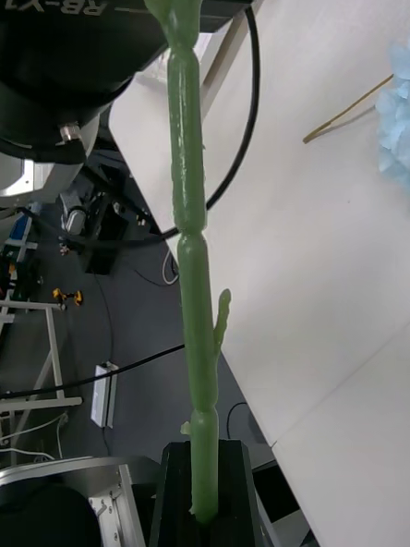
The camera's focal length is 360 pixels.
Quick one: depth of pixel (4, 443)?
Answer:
406.9 cm
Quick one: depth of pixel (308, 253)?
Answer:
38.5 cm
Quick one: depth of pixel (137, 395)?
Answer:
210.8 cm
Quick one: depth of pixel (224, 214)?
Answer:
50.7 cm
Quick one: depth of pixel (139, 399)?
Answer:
207.1 cm
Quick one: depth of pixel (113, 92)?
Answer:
17.4 cm
